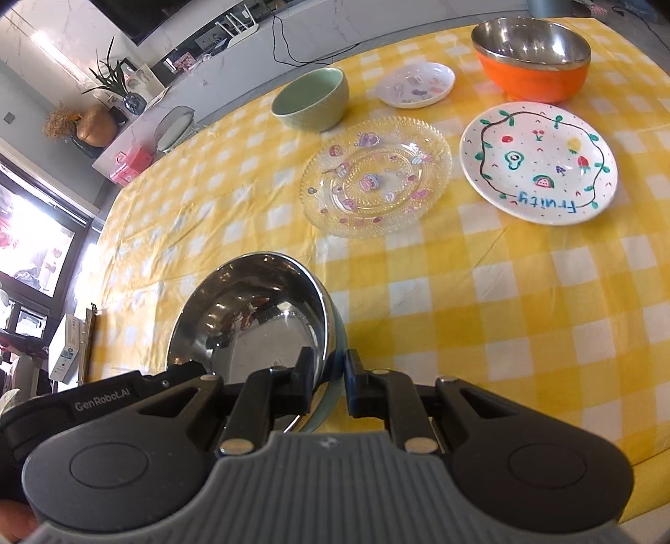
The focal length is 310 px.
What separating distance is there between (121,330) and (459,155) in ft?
1.602

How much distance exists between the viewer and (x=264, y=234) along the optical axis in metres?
0.324

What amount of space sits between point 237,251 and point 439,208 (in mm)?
213

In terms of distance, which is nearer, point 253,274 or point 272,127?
point 253,274

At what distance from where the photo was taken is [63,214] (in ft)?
6.438

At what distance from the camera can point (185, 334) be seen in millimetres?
189

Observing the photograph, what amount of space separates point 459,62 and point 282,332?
1.277 ft

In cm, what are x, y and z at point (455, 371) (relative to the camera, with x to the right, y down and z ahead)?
(8.3, 5.9, 19.0)

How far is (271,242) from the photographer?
313 mm

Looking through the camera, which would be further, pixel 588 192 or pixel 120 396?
pixel 588 192

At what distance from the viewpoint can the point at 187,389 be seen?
0.079 meters

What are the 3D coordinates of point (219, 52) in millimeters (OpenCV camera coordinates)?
(-602, -1272, 1322)

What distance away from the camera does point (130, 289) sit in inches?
16.82

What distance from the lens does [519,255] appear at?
0.198m

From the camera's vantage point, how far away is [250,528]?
35 mm

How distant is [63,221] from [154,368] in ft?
8.984

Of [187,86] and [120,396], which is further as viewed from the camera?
[187,86]
